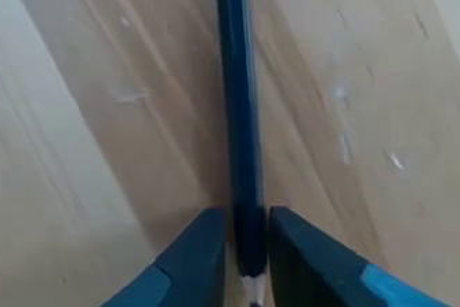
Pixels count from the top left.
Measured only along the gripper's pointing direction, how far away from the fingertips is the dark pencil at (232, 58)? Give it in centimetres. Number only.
0.7

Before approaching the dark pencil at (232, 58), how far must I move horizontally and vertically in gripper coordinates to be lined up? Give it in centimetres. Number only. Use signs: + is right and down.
[-0.5, -3.9]

